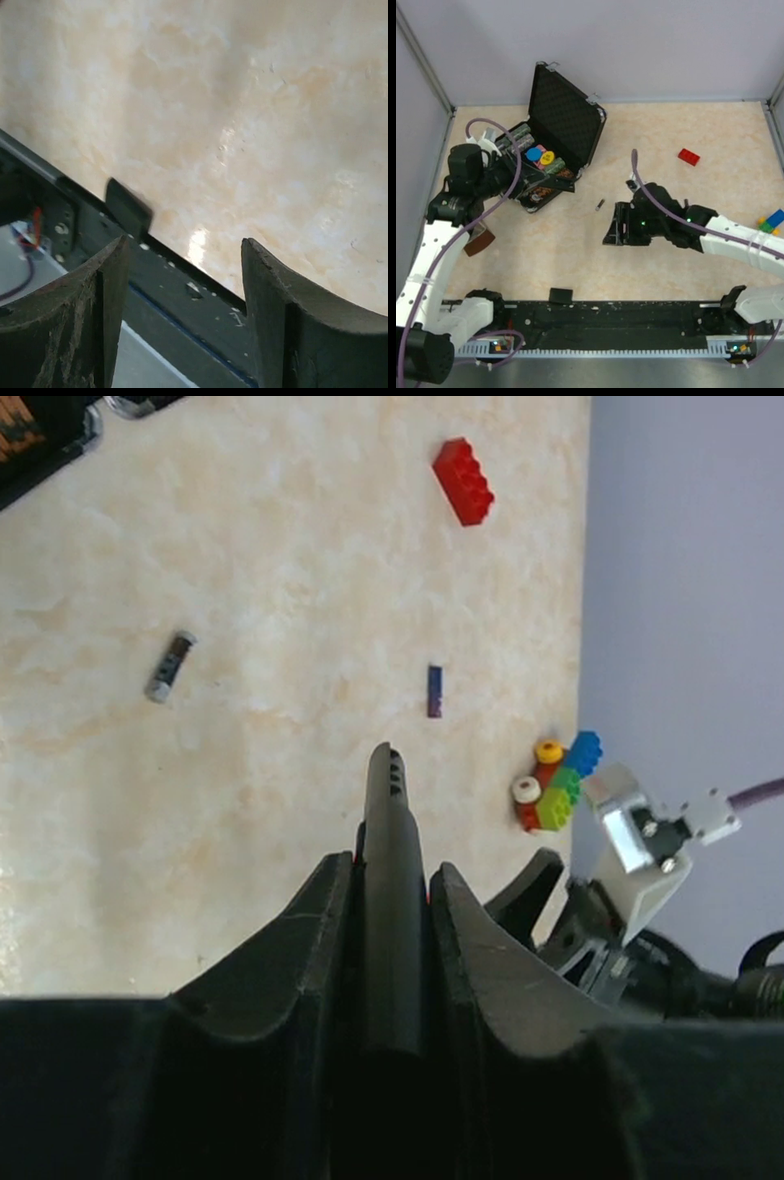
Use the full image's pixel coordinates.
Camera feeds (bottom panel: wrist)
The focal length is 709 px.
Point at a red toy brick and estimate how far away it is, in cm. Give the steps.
Position in the image: (463, 481)
Endpoints: (445, 443), (482, 523)
Size in pixels = √((482 − 445)² + (523 − 443)²) = 88 px
Real size ≈ 7.1 cm
Distance from the camera = focal length × real size / size in pixels = 709 × 7.1 / 88 = 57.2 cm
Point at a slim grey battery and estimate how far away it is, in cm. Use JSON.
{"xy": [171, 665], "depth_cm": 38.3}
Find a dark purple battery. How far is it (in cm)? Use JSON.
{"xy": [435, 690], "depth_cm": 59.4}
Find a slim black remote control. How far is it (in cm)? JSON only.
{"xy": [387, 797], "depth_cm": 16.7}
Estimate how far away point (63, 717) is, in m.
0.344
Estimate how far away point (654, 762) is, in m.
0.865
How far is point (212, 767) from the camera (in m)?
0.419
